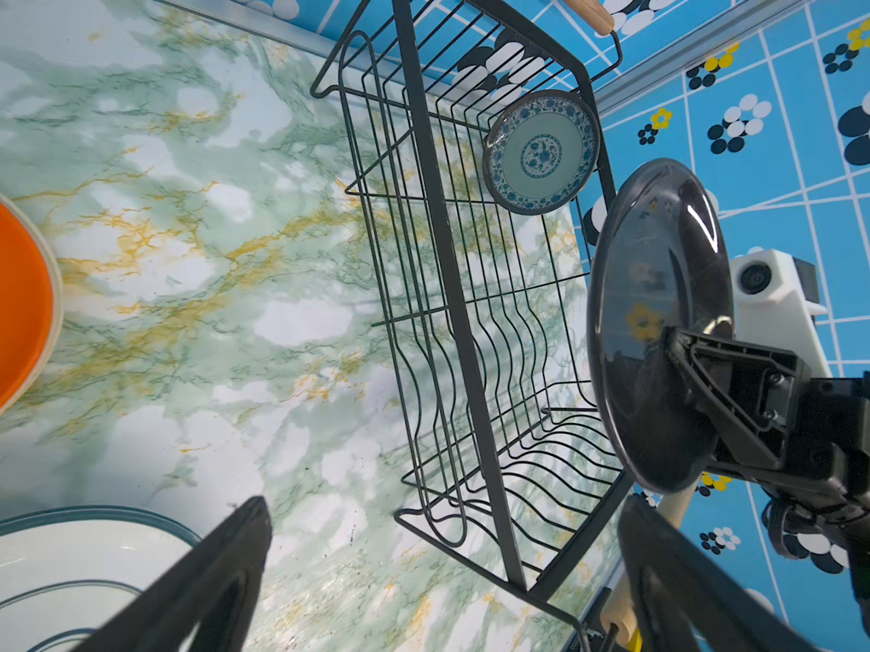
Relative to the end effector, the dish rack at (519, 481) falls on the right.
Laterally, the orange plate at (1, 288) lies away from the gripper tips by nine inches to the left.
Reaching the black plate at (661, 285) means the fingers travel five inches to the right, zero inches up and five inches forward.
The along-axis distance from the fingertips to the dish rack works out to eleven inches.
